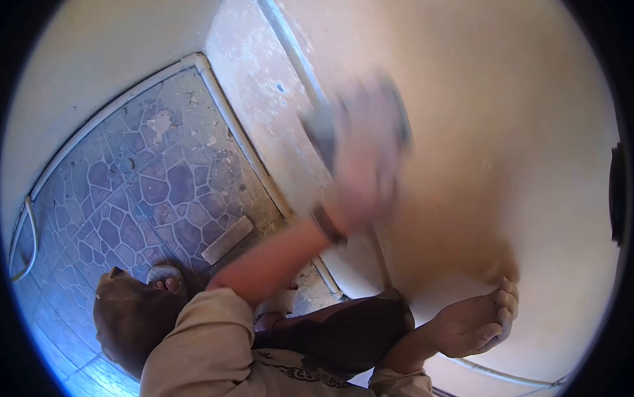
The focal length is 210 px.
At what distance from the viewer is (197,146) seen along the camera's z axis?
390 millimetres

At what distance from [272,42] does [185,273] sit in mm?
511

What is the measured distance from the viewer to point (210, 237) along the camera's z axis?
1.430ft

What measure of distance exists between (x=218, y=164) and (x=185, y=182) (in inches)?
3.44

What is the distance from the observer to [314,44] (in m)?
0.172

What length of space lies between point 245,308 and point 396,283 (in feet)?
0.883

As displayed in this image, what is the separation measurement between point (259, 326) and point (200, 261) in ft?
0.869

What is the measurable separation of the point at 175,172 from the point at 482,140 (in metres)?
0.508

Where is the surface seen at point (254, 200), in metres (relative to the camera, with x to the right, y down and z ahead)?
(-0.154, 0.005, 0.493)

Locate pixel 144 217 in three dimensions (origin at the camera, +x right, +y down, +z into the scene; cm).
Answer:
(-38.3, 4.4, 33.2)

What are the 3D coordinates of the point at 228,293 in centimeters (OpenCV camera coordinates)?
(-11.2, 12.2, 22.3)

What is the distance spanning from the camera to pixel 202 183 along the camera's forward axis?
0.410m

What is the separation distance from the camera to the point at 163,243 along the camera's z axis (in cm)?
36.6

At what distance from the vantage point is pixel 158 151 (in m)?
0.336

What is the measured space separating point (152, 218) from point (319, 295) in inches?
22.44

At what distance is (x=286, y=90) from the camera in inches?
9.96

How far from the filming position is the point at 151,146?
32.3cm

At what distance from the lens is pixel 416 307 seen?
1.070 ft
